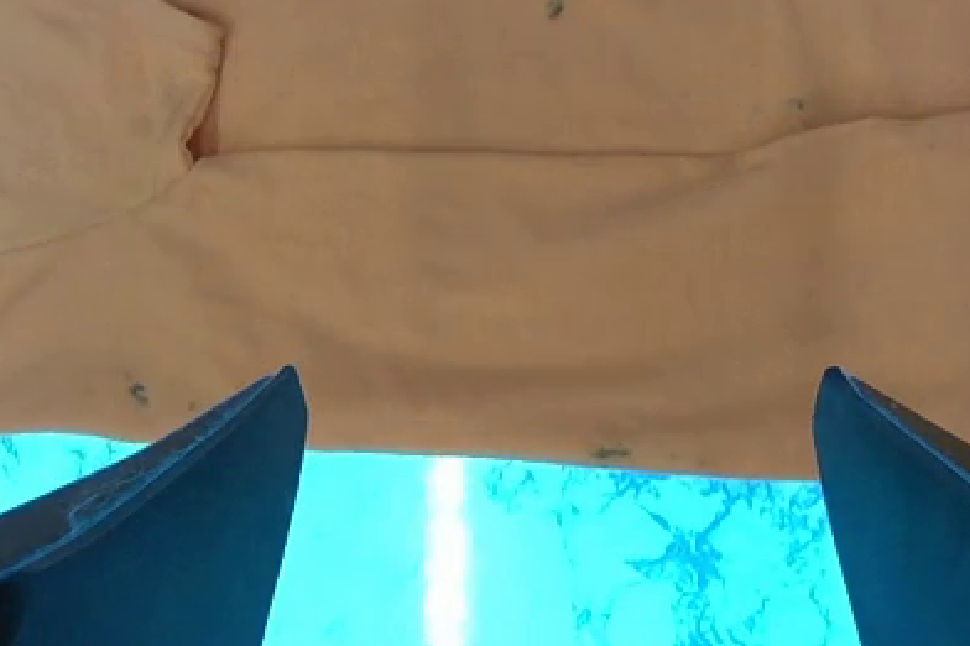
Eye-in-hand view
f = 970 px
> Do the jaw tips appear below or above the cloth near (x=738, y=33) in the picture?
The jaw tips appear below the cloth near (x=738, y=33) in the picture.
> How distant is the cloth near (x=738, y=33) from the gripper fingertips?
The distance separating the cloth near (x=738, y=33) from the fingertips is 225 millimetres.
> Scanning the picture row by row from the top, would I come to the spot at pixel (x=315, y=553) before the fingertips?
No.
